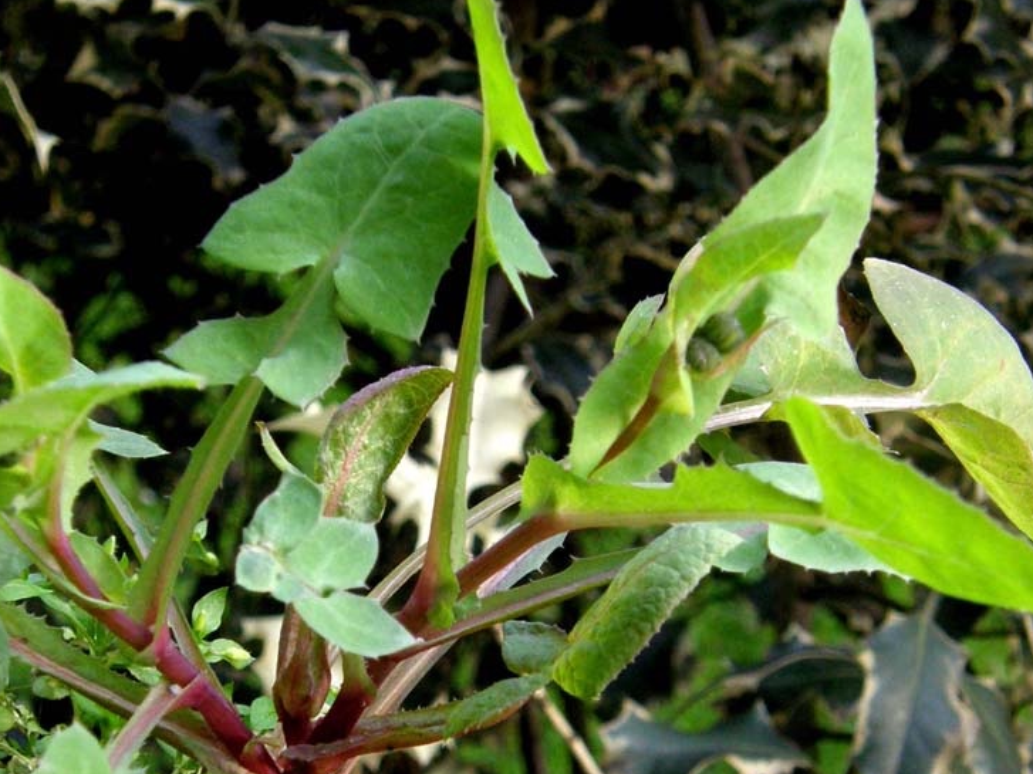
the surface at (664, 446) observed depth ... 49.8 centimetres.
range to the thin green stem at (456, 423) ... 53.3 centimetres.
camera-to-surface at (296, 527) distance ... 49.4 centimetres.
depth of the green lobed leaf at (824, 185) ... 48.6 centimetres.
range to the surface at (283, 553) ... 49.0 centimetres.
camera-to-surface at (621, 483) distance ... 50.1 centimetres.
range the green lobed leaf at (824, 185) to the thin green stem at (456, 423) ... 10.4 centimetres.
